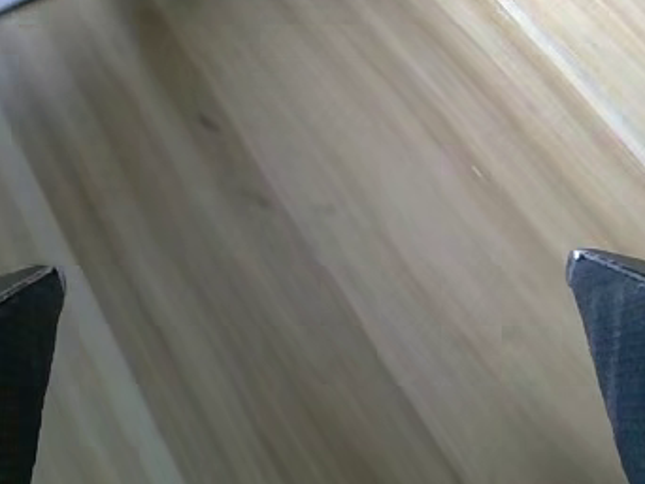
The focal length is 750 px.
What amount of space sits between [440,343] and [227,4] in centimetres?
11.6

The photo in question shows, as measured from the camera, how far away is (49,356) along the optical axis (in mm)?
94

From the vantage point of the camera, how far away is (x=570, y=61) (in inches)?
7.69

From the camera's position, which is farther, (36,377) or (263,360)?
(263,360)

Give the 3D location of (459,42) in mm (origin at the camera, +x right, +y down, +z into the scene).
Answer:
(36, -53, 202)

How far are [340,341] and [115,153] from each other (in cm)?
8.4

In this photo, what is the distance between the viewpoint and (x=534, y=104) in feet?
0.634

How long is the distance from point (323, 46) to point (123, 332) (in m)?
0.096

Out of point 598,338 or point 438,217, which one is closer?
point 598,338

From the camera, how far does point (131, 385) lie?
0.186 m

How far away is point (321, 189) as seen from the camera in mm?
195

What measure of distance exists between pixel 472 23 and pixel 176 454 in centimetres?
13.6

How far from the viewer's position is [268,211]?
0.195m

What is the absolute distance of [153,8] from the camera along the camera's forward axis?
0.221 metres

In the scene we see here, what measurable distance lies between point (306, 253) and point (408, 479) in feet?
0.194

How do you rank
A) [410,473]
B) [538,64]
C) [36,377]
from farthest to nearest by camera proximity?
1. [538,64]
2. [410,473]
3. [36,377]

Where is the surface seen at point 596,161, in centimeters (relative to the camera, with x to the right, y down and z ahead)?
(6.5, -2.0, 18.6)

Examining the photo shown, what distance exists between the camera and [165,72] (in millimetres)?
213

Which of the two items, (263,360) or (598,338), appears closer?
(598,338)

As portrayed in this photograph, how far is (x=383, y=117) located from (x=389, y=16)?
0.103ft

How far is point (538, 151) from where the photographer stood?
18.9cm

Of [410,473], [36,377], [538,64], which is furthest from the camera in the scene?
[538,64]

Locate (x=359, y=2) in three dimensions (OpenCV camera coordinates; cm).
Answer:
(1.0, -6.7, 21.1)
